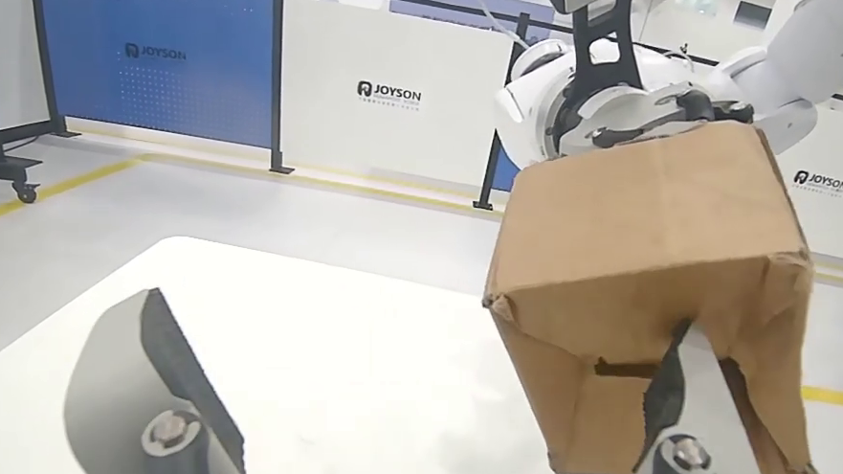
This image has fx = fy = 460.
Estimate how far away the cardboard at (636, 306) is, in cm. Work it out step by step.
Physical size ≈ 7.7 cm
Edge pixels: (489, 309), (808, 303)
Apparent size = √((808 - 489)² + (309 - 303)²) = 319 px
Depth = focal length · physical size / apparent size = 460 · 7.7 / 319 = 11.1 cm
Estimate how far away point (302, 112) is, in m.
2.934
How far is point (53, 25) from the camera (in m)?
2.699
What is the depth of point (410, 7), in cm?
302.0
